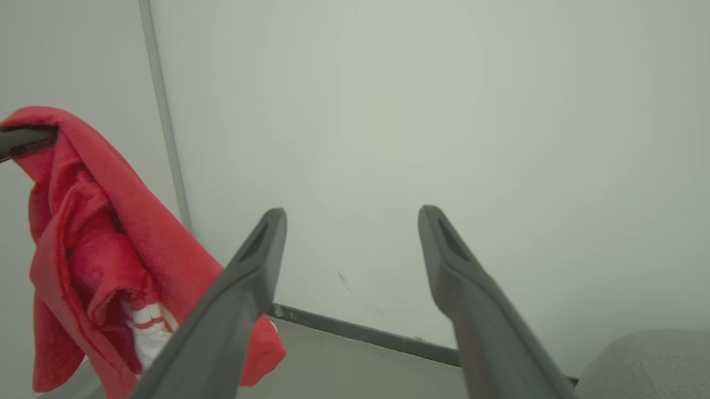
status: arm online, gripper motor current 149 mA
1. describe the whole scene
Two grey gripper fingers point toward a plain off-white wall with a dark strip along its base. A bright red cloth with a white patch hangs over a dark bar on the left. Part of a rounded grey object shows in the bottom right corner.
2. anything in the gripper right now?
No, the fingers are apart with nothing between them.
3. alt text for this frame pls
Open gripper fingers facing a pale wall, with a red cloth hanging at the left.
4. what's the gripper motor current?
The gripper motor current is 149 mA.
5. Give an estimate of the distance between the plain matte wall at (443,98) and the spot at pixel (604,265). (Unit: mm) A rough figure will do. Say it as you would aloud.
four hundred thirty-seven millimetres
